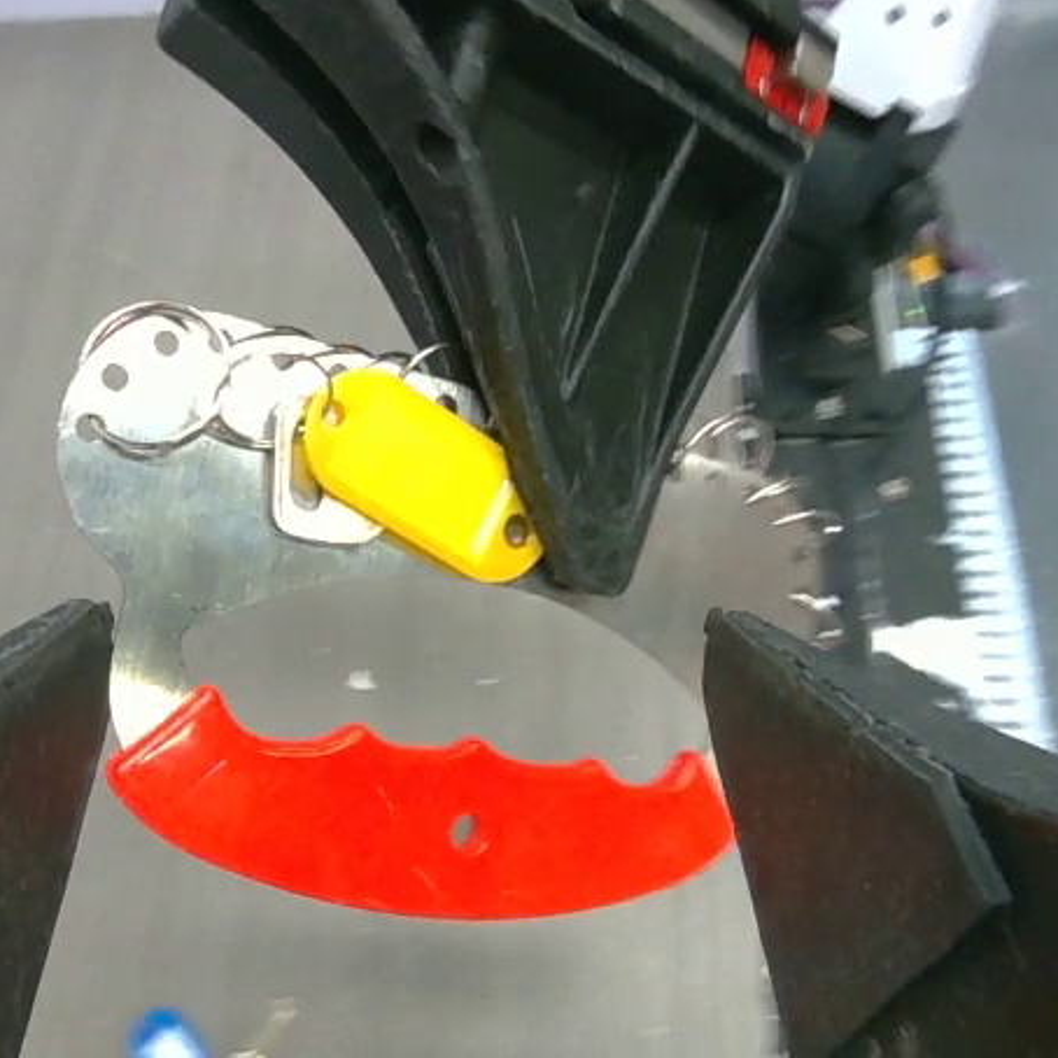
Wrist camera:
How wide is the yellow key located at 399,457 where the fingers would close on it in inches? 0.9 inches
distance camera the yellow key located at 399,457
(in inches) 6.3 inches
